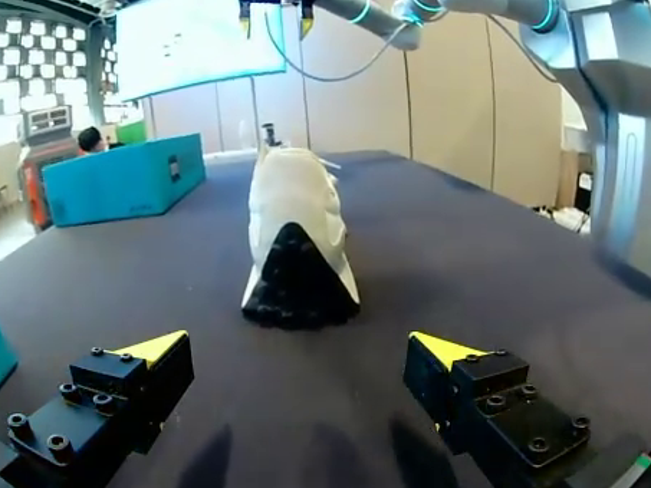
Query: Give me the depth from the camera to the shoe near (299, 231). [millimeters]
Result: 189
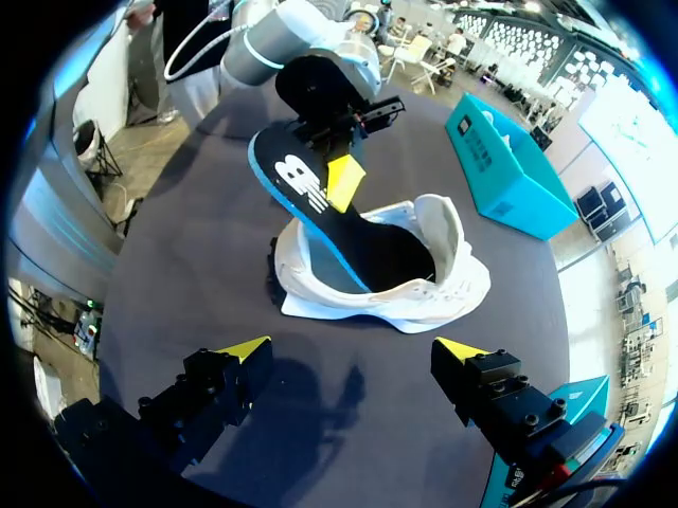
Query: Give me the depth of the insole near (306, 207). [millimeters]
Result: 136
